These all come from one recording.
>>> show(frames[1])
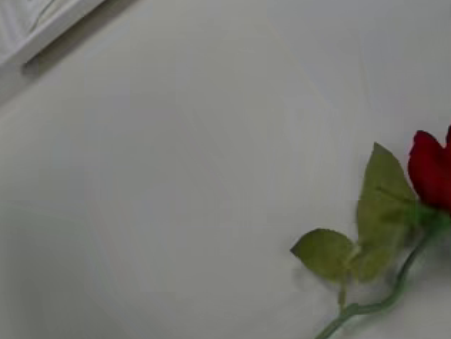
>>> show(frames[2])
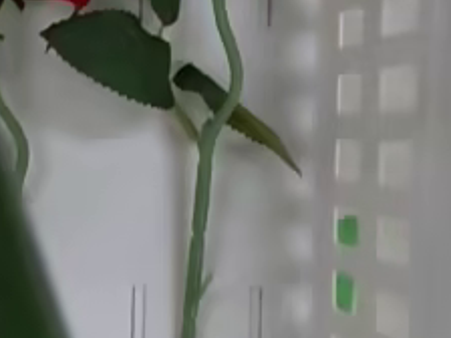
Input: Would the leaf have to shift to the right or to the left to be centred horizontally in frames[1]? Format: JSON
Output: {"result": "left"}
